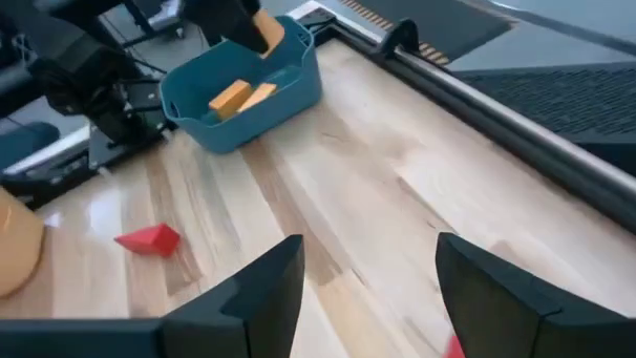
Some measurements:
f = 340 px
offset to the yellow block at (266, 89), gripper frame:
Left by 11 cm, up by 2 cm, forward by 39 cm.
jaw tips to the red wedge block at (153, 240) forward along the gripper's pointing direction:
22 cm.
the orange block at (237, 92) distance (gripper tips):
44 cm.
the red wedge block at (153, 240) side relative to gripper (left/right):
Left.
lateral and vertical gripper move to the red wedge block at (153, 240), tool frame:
Left by 21 cm, down by 12 cm.
